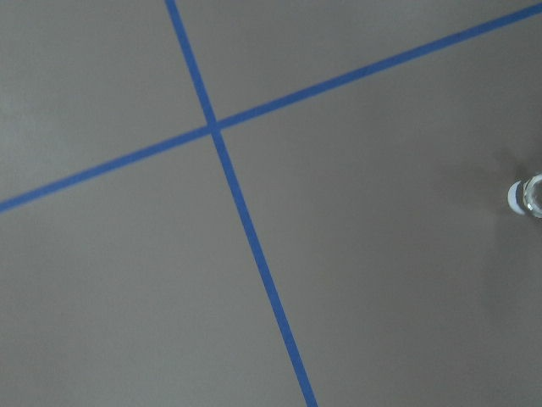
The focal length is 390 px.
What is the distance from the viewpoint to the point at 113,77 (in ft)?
1.347

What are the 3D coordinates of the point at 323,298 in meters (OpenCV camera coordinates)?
(0.053, 0.094, 0.396)

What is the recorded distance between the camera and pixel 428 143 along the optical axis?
0.400 metres

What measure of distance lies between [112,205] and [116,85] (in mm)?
126

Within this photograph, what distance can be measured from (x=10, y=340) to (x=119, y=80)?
290 mm

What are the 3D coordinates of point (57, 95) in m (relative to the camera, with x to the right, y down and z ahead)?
(-0.224, -0.115, 0.411)

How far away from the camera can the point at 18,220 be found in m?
0.407

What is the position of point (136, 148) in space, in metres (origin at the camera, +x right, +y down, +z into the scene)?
(-0.139, -0.058, 0.407)

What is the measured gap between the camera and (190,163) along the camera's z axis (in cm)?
40.5

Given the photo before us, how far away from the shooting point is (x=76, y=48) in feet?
1.354

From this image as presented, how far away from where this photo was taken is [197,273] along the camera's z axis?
400 mm

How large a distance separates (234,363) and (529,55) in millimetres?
436

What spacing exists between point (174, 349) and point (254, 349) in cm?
8.1

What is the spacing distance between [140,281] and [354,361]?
0.231 metres

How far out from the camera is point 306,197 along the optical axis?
0.401 meters

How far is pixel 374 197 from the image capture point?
0.399m

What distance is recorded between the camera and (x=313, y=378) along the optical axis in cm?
39.3

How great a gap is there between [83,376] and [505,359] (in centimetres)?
42.4
